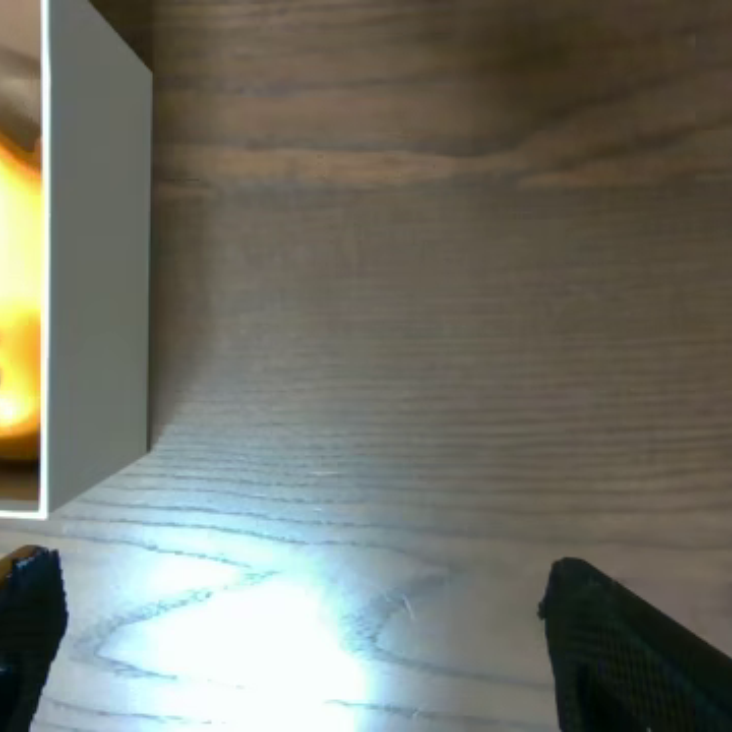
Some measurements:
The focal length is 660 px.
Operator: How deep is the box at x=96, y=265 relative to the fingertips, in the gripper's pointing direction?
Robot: 175 millimetres
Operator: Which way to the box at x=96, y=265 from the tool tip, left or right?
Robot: left
